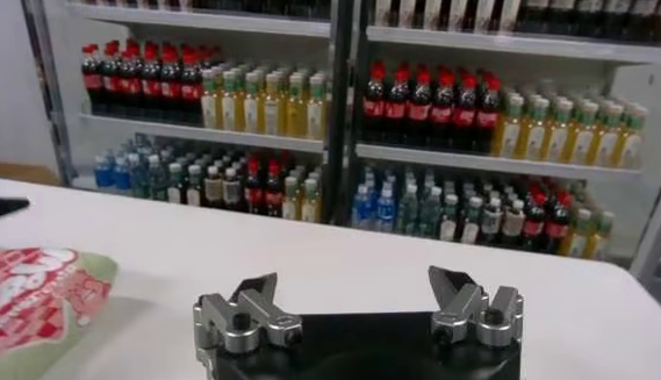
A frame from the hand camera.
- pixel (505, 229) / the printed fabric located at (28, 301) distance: 1.25 metres.
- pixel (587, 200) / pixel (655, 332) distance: 1.03 metres.
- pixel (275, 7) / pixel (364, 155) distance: 0.54 metres.
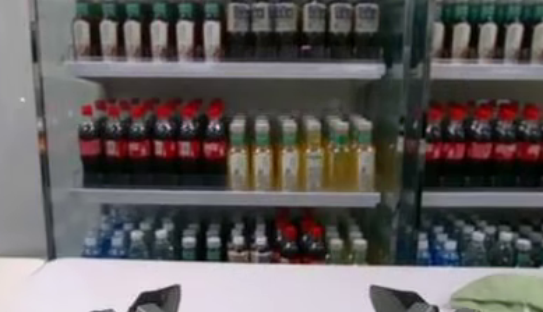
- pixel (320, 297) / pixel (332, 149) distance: 0.85 metres.
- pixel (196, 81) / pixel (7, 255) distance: 1.19 metres.
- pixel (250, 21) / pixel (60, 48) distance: 0.54 metres.
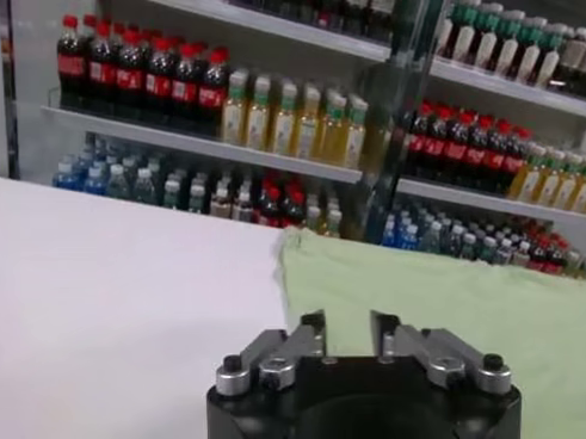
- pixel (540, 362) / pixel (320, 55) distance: 1.26 metres.
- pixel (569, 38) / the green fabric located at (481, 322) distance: 1.21 metres.
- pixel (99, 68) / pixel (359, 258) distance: 0.96 metres.
